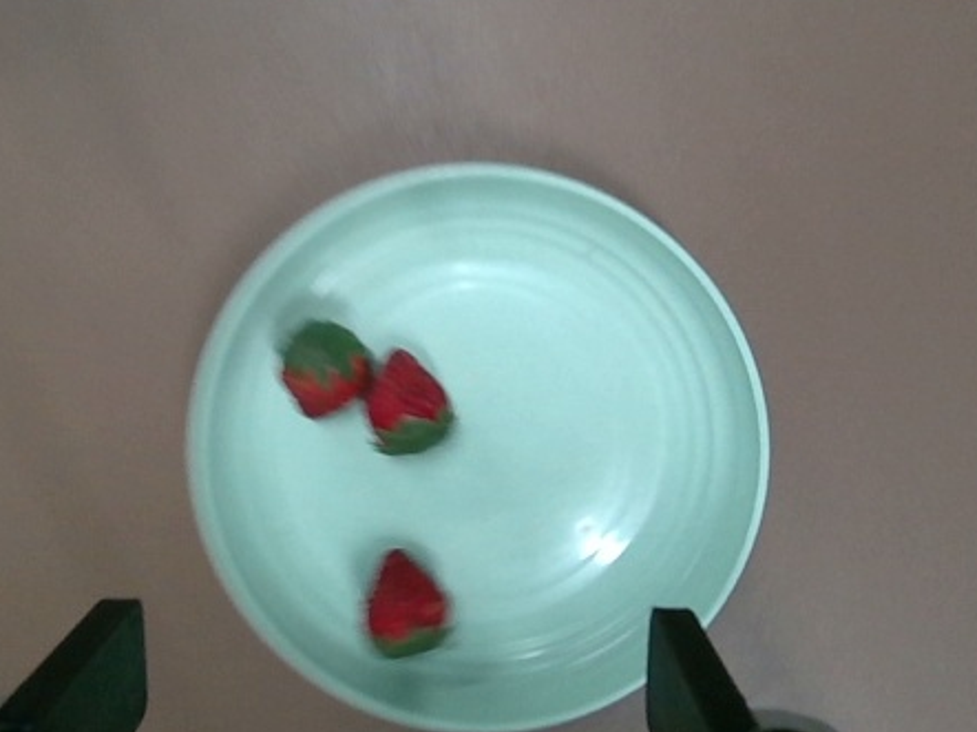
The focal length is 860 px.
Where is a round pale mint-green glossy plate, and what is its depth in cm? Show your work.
Pixel: (589, 496)
Edge pixels: (274, 648), (677, 245)
Span in the image = √((677 − 274)² + (648 − 245)²) = 570 px
Real span ≈ 20.1 cm
Depth = focal length × real span / span in the image = 860 × 20.1 / 570 = 30.3 cm
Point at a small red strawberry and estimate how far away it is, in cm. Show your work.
Pixel: (407, 609)
Edge pixels: (408, 556), (408, 655)
Span in the image = 655 − 556 = 99 px
Real span ≈ 3.4 cm
Depth = focal length × real span / span in the image = 860 × 3.4 / 99 = 29.5 cm
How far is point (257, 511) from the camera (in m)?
0.317
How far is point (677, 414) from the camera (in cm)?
31.1
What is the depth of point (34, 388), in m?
0.328
